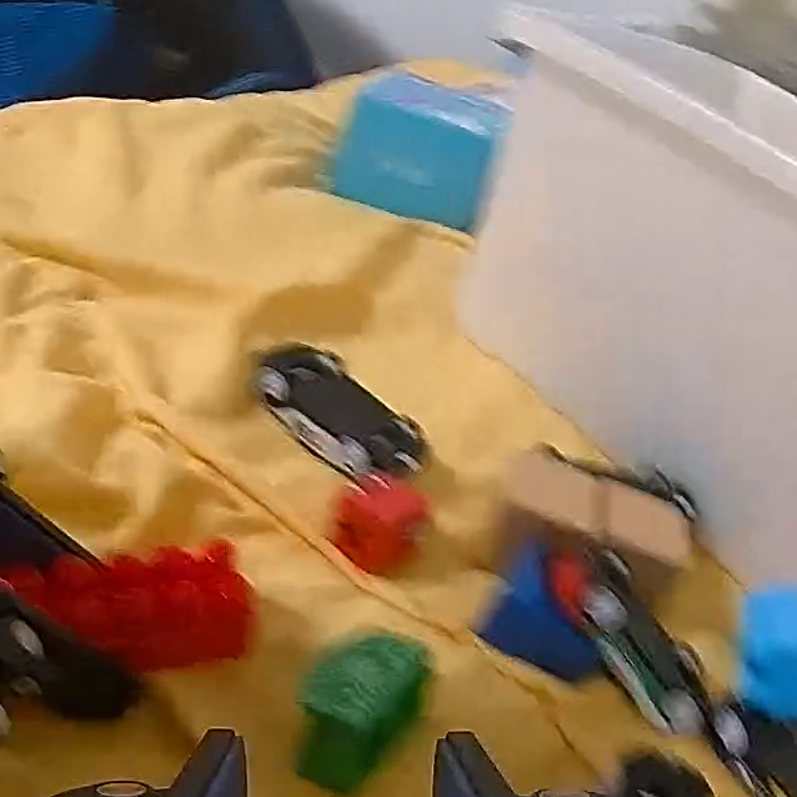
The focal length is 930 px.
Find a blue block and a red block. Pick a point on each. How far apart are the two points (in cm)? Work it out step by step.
Blue block: pixel (525, 622), depth ≈ 24.4 cm
Red block: pixel (164, 611), depth ≈ 20.6 cm
Gap across the image ≈ 8.8 cm
Depth gap = 24.4 − 20.6 = 3.8 cm
Total distance = √(gap across the image² + depth gap²) = √(8.8² + 3.8²) = 9.6 cm
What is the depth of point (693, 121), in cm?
25.3
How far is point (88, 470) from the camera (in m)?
0.252
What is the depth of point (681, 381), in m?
0.301
